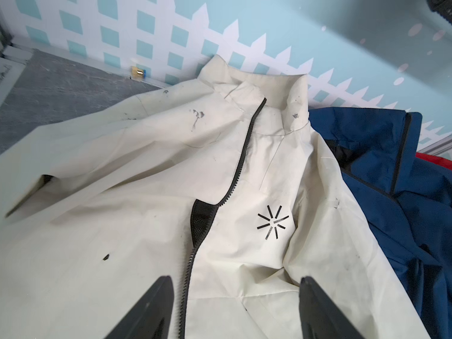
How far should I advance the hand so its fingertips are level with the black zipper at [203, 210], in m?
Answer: approx. 0.212 metres
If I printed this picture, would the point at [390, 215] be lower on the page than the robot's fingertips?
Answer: no
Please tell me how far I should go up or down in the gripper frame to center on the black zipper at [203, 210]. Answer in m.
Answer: 0.113 metres down
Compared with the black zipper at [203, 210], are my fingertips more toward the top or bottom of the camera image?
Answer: bottom
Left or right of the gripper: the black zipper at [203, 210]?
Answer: left
